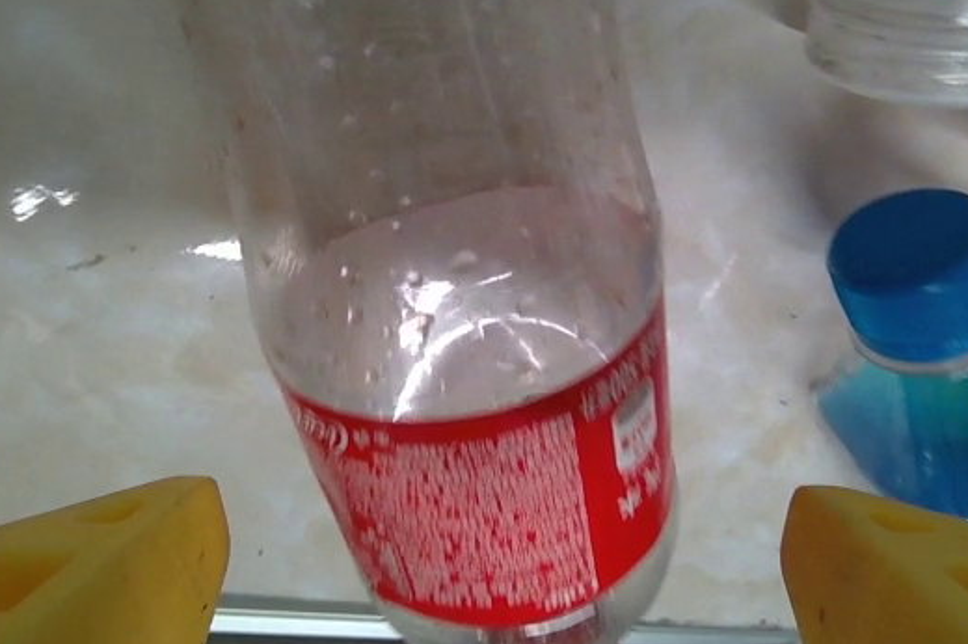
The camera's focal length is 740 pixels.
Q: Which way should the blue cap at <918, 263> slide to reach the nearer side edge of the photo, right or left?
A: right
Q: If this image were spun half a turn, would the gripper appear right of the blue cap at <918, 263>?
A: yes
